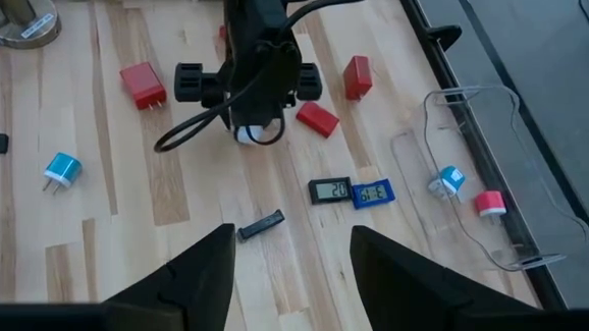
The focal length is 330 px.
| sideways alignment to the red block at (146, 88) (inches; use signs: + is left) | 7.1 |
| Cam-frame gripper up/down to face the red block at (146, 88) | up |
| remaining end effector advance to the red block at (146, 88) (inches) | 15.5 |
